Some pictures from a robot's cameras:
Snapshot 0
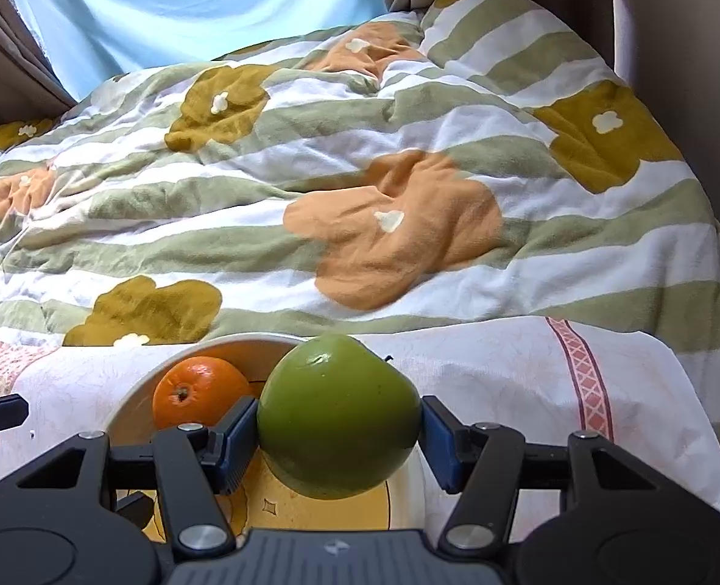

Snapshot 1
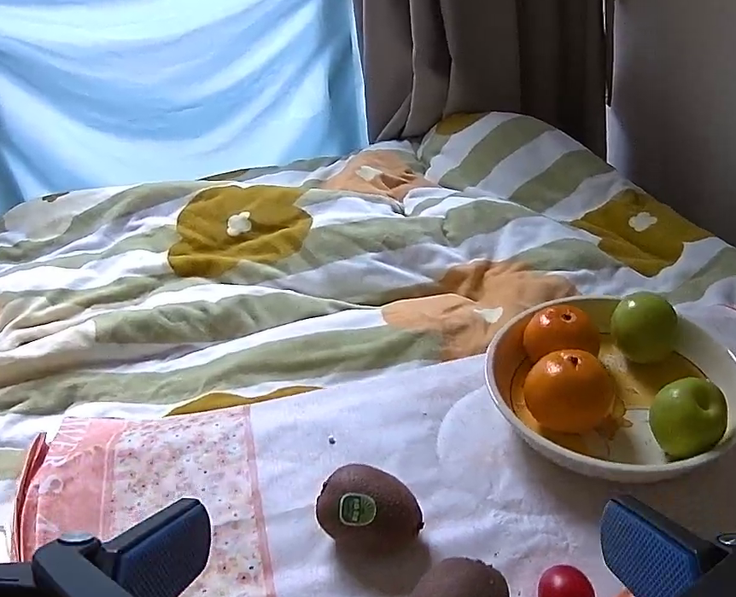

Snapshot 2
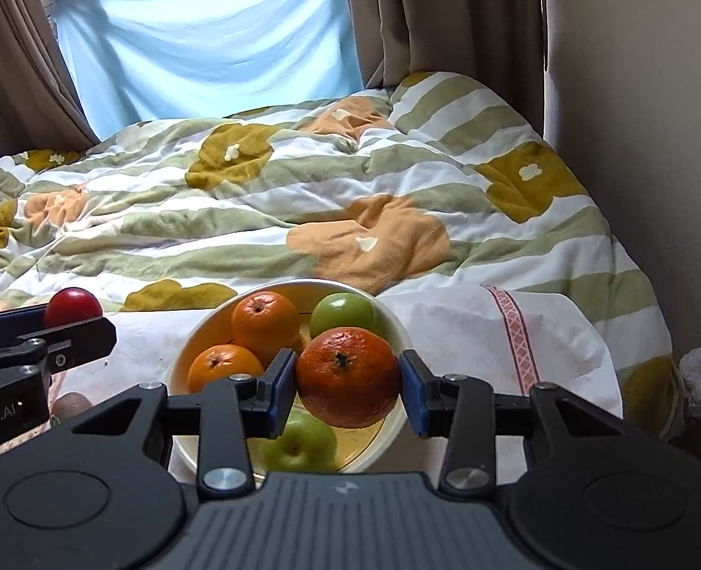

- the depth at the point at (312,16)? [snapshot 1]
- 1.488 m
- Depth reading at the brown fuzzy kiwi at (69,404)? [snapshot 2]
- 0.293 m
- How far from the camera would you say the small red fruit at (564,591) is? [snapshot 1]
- 0.296 m
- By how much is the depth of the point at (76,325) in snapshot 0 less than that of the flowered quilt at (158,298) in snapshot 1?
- 0.359 m
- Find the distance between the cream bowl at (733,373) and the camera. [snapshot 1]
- 0.418 m
